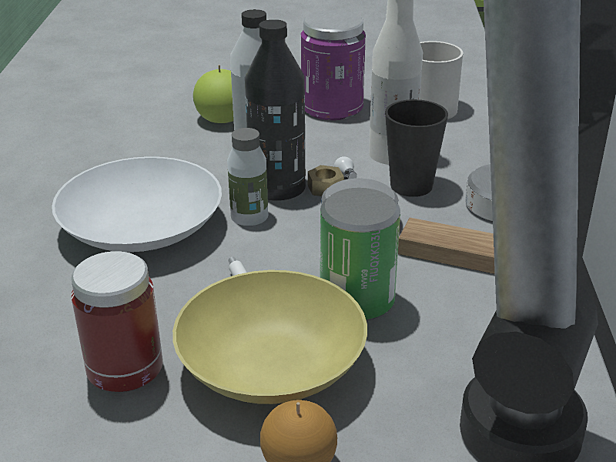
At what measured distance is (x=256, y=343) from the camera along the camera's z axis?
0.807 m

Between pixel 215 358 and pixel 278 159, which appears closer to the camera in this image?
pixel 215 358

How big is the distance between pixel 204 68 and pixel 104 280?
70.3 centimetres

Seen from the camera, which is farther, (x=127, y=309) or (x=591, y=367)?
(x=591, y=367)

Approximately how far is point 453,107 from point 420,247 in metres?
0.350

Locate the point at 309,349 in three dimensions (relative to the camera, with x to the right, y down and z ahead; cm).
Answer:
(0.1, 10.8, 79.9)

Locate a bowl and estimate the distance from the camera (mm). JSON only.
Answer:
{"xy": [269, 336], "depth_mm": 815}

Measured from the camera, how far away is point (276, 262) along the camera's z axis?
919 millimetres

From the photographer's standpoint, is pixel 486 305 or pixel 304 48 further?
pixel 304 48

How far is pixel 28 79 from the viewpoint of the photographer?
52.02 inches

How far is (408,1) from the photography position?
99.7 centimetres

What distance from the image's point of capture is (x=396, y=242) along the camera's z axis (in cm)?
80.8

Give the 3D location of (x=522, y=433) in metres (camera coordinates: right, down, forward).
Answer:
(0.165, 0.156, 0.669)

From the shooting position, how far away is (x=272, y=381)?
30.07 inches

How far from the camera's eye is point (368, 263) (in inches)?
31.36

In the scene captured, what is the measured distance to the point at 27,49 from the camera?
142.2 centimetres

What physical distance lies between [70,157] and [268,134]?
294 mm

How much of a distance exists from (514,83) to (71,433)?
1.482 feet
